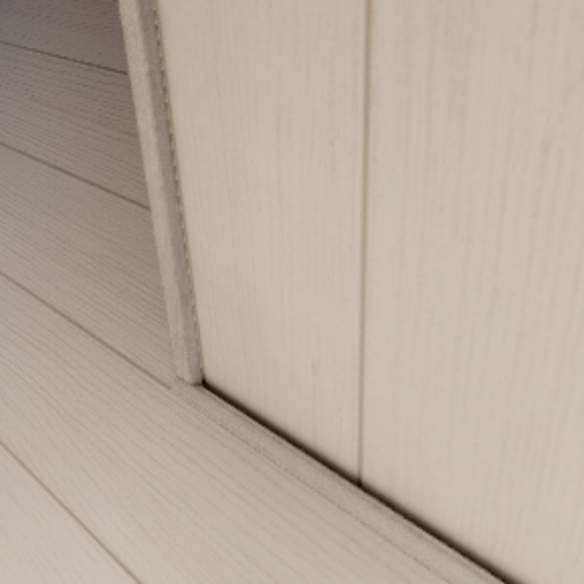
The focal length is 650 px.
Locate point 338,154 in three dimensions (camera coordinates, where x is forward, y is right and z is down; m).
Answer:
(0.56, 0.04, -0.12)

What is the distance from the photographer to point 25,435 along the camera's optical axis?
41.1 inches

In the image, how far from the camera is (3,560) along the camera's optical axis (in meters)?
1.00

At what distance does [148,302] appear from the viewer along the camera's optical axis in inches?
39.4

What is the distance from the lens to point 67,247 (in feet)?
3.62

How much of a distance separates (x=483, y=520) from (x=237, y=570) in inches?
12.3

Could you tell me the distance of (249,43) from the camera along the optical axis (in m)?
0.54

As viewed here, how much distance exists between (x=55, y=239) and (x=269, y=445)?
56cm

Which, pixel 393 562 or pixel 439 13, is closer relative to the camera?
pixel 439 13

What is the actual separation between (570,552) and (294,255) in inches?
13.4

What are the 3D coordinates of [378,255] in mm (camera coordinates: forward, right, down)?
(592, 73, -37)

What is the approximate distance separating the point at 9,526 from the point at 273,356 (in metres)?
0.54

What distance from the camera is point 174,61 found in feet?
2.01

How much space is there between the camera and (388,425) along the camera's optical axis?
0.71m

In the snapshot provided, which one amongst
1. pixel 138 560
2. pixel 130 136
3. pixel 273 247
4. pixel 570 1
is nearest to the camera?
pixel 570 1

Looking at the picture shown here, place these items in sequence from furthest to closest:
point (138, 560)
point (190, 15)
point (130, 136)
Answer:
point (130, 136) > point (138, 560) > point (190, 15)

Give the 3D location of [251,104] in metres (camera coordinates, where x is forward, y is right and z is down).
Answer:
(0.58, -0.04, -0.18)

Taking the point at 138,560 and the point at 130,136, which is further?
the point at 130,136

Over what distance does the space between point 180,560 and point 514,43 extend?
0.73 m

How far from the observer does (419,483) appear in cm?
73

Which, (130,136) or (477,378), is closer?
(477,378)

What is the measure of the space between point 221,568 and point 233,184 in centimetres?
48

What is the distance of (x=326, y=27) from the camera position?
0.49m
